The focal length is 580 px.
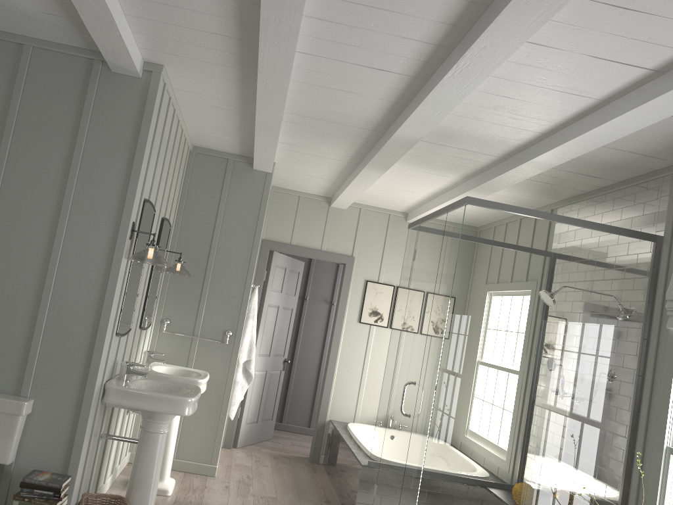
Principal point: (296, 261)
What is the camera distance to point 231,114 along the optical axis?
4.05 metres

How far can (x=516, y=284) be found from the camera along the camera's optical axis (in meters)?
3.39

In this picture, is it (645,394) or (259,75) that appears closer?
(259,75)

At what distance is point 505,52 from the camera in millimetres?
2321

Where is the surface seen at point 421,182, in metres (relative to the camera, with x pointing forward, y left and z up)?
(4.93, -1.07, 0.67)

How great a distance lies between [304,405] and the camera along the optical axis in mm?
7389

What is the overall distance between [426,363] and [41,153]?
2577 mm

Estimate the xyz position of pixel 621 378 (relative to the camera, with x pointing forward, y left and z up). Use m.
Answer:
(3.41, -1.91, -0.68)

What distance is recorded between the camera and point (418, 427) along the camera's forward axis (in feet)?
11.4

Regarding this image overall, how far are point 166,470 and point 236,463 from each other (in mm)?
1259

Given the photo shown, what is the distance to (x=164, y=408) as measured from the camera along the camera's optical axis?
11.2 feet

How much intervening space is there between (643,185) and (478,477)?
83.6 inches

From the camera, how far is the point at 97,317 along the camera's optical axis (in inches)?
129

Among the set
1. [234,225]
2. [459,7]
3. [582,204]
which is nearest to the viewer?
[459,7]

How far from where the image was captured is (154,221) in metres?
4.08

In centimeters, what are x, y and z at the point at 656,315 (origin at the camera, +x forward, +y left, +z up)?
(336, -208, -31)

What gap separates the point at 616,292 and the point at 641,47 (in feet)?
5.37

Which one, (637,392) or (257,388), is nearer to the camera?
(637,392)

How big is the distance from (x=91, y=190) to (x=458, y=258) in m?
2.15

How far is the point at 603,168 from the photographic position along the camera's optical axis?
3743mm

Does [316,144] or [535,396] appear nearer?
[535,396]

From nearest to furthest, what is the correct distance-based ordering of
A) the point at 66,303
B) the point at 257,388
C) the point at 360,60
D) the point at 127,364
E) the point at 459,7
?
the point at 459,7 → the point at 360,60 → the point at 66,303 → the point at 127,364 → the point at 257,388

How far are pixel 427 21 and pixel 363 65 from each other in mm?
553
